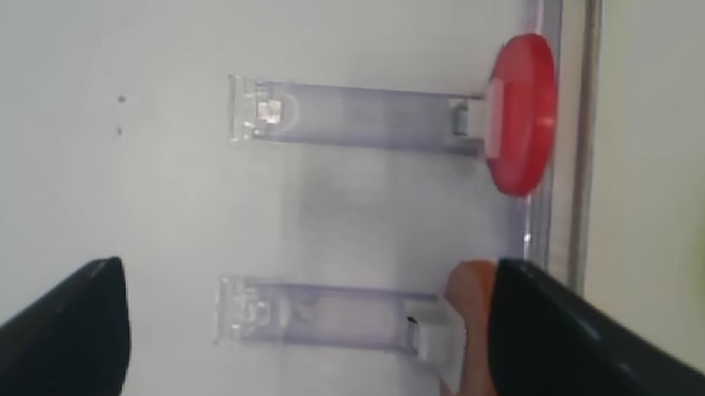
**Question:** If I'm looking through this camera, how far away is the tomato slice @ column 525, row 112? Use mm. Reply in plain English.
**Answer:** Relative to the camera, the tomato slice @ column 525, row 112 sits at a depth of 293 millimetres.

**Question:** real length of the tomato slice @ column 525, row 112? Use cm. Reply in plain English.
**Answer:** Along its longest axis, the tomato slice @ column 525, row 112 measures 8.0 centimetres.

